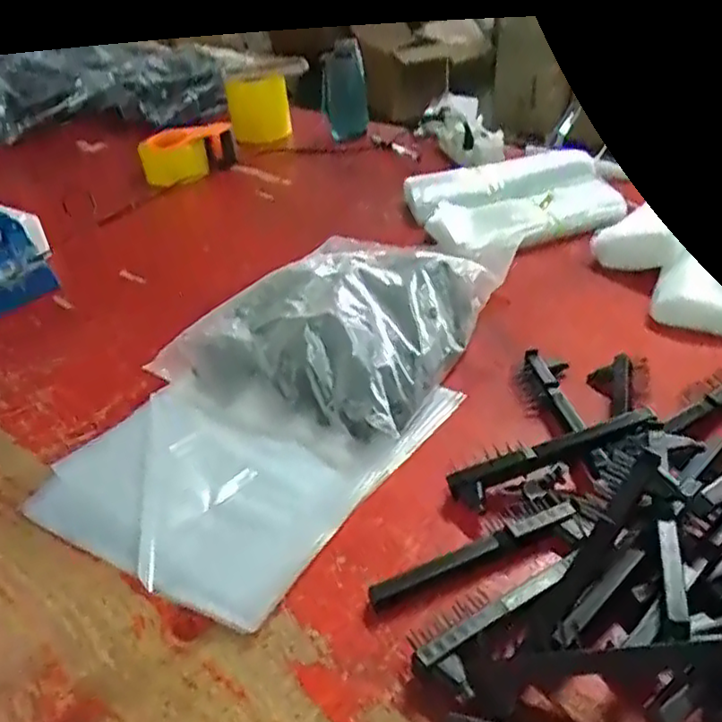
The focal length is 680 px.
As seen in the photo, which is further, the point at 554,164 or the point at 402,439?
the point at 554,164

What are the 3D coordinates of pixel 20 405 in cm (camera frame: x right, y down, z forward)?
(-37.4, 4.9, 74.6)

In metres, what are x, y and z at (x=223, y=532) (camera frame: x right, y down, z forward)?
(-0.115, 0.143, 0.568)

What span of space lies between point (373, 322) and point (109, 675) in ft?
1.292

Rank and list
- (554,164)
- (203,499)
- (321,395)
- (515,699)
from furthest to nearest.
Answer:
(554,164)
(321,395)
(203,499)
(515,699)

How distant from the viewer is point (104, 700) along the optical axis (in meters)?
0.458

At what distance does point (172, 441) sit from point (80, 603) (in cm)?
16.8

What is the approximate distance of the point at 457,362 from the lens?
0.747 m

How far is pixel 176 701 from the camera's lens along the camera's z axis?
0.453 metres

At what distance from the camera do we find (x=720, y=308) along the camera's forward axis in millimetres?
738

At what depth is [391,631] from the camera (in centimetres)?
48.4

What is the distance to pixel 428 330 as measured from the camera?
72.5 centimetres

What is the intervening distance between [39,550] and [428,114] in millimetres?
1187

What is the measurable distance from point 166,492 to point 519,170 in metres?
0.731

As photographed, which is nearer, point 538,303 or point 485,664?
point 485,664

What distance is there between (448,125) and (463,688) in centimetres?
110.1

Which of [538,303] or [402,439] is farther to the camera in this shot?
[538,303]

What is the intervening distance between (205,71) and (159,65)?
12.5 centimetres

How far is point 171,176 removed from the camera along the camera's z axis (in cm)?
141.6

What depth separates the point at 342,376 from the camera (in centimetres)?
65.3

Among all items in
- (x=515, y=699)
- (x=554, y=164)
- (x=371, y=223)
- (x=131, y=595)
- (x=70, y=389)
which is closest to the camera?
(x=515, y=699)

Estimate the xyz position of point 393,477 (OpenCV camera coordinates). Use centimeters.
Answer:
(3.0, 10.5, 61.5)

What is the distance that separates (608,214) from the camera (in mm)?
976
